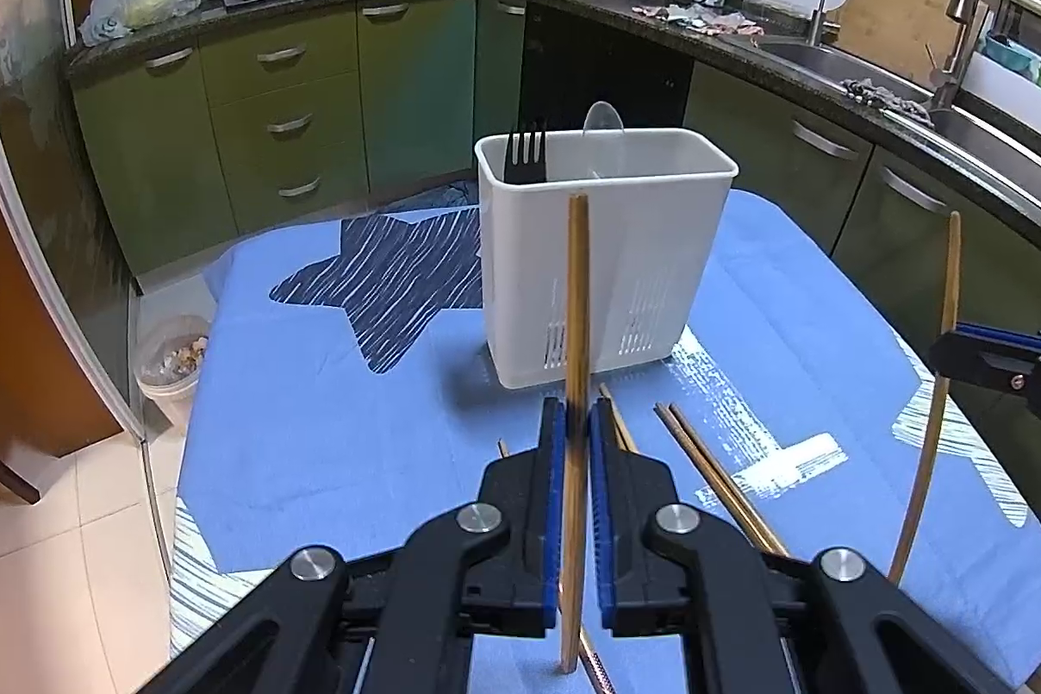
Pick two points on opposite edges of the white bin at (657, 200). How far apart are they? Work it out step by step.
Real span ~ 16.0 cm
Edge pixels: (604, 132), (617, 368)
Span in pixels = sqrt((617 - 604)**2 + (368 - 132)**2) = 236 px
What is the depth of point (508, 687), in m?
0.202
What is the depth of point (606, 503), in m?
0.084
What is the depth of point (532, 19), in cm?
131.6
